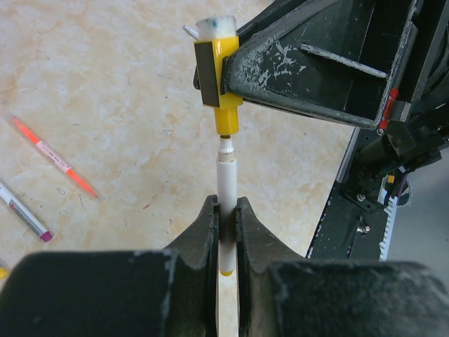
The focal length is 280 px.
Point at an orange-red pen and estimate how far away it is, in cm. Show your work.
Pixel: (59, 161)
Endpoints: (10, 117), (97, 196)
Size in pixels = √((97 − 10)² + (196 − 117)²) = 118 px
True size ≈ 14.3 cm
Depth = focal length × true size / size in pixels = 280 × 14.3 / 118 = 33.9 cm
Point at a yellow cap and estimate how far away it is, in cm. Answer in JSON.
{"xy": [226, 121], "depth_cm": 10.2}
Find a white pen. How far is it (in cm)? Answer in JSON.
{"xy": [225, 175], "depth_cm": 11.6}
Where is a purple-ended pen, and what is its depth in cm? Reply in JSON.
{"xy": [22, 211], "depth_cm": 28.5}
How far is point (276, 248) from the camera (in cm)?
7.9
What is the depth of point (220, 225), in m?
0.101
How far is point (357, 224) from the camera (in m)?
0.446
